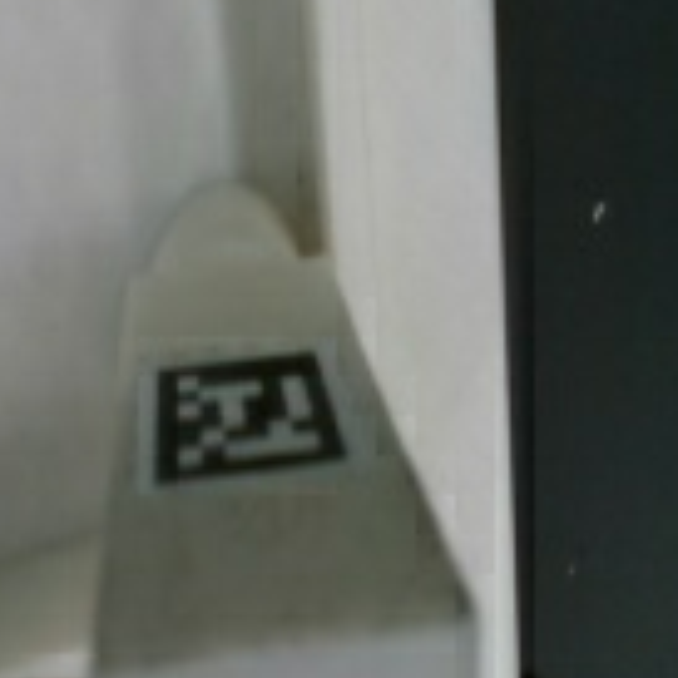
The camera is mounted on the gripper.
1. Could you work out the distance between the spot at pixel (86,482) and the spot at pixel (576,541)? (Unit: centimeters) No need to be exact. Don't use digits.
Ten centimetres
2. How far into the scene is the spot at pixel (86,482), counting from the camera? (Unit: centimeters) No need to be exact. Don't use digits.
Fifteen centimetres
3. Give the 3D distance separating the spot at pixel (269,467) and the spot at pixel (621,111). (Unit: centimeters) No need to be exact. Don't use digits.
Ten centimetres
4. Where along the depth axis is the spot at pixel (621,111), counting from the camera? (Unit: centimeters) No need to be exact. Don't use digits.
Sixteen centimetres
5. camera to the spot at pixel (566,467) distance pls
(Unit: centimeters) No need to be exact. Don't use digits.
Seventeen centimetres
6. Is the distance from the camera to the spot at pixel (576,541) smaller than the distance from the camera to the spot at pixel (269,467)? Write 1 for yes and 0 for no.
0
7. Is the spot at pixel (368,86) less than 5 centimetres out from the lens? Write 1 for yes and 0 for no.
0
